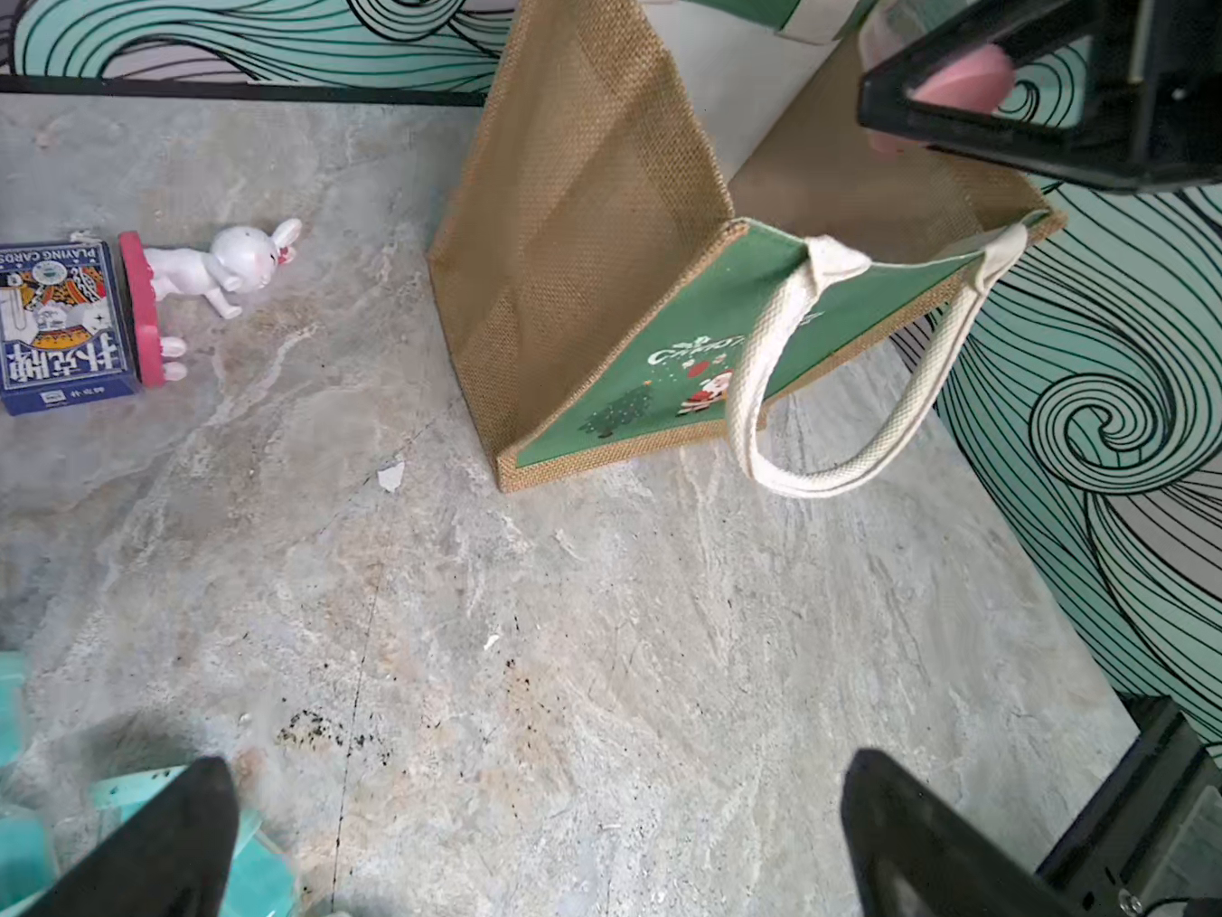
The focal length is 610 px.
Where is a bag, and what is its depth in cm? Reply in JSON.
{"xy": [636, 297], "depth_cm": 27.3}
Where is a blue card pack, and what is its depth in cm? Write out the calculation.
Position in the image: (64, 357)
Opposite edges: (42, 245), (71, 404)
Span in the image = √((71 - 42)² + (404 - 245)²) = 162 px
True span ≈ 9.1 cm
Depth = focal length × true span / span in the image = 610 × 9.1 / 162 = 34.3 cm
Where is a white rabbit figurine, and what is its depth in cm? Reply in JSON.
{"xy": [245, 255], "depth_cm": 36.6}
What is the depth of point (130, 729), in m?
0.28
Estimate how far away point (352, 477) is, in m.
0.37
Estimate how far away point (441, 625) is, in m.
0.35
